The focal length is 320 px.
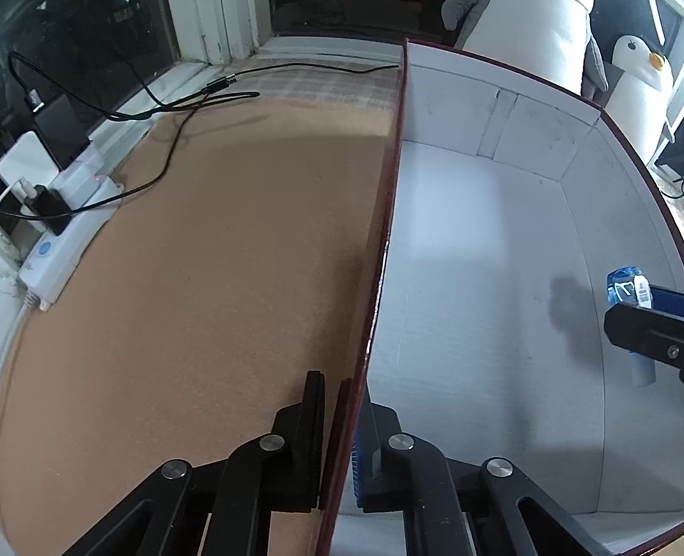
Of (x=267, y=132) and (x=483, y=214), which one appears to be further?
(x=267, y=132)

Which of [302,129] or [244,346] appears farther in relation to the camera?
[302,129]

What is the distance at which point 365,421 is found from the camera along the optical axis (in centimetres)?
8.6

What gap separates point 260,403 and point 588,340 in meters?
0.234

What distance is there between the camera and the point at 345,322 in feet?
0.623

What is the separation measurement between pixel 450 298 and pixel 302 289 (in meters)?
0.096

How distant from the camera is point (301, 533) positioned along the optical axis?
4.89 inches

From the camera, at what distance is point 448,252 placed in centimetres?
21.6

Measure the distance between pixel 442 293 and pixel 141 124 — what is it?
386mm

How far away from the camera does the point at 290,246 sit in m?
0.217

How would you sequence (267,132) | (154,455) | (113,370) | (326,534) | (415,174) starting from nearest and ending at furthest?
(326,534)
(154,455)
(113,370)
(415,174)
(267,132)

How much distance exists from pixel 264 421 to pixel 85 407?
0.132 metres

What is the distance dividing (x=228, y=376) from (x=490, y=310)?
0.170 metres

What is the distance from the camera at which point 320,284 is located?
0.203 metres

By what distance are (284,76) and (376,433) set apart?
1.448ft

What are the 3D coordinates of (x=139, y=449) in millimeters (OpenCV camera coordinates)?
(-121, 100, 141)

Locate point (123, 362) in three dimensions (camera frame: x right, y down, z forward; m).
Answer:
(-0.144, 0.054, 0.169)

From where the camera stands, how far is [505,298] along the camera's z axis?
20.0 cm

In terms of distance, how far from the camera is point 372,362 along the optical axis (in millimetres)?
175

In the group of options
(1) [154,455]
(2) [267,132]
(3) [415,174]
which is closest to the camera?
(1) [154,455]

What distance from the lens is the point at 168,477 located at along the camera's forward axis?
0.059m

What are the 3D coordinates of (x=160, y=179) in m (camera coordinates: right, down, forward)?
(-0.171, -0.096, 0.257)

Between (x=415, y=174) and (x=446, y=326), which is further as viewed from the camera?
(x=415, y=174)
